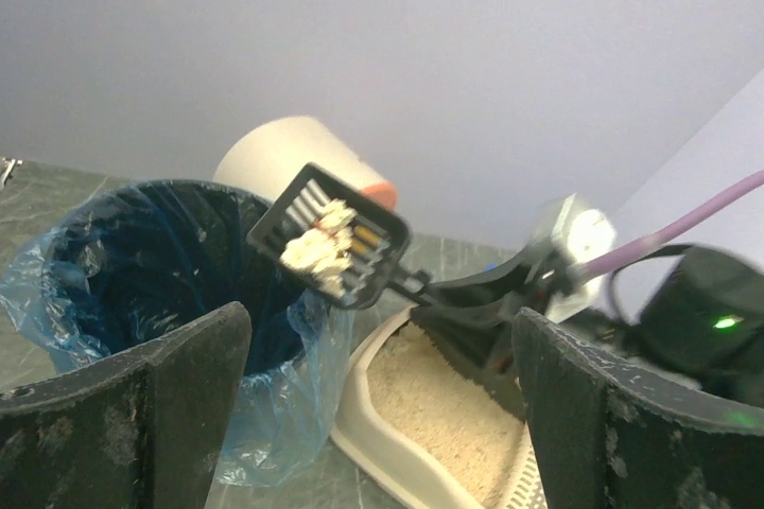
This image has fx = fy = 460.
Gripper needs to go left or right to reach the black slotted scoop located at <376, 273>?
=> left
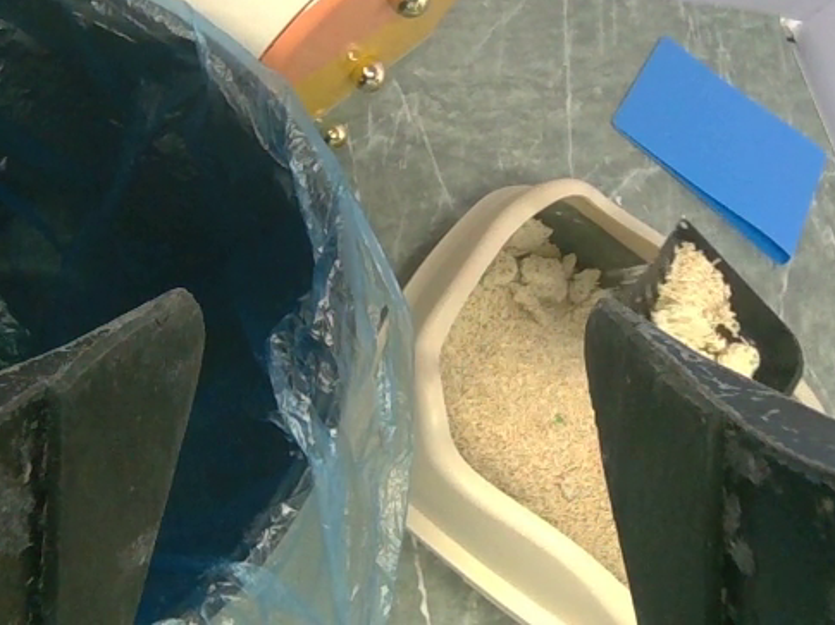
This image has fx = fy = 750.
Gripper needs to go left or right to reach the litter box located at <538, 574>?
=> right
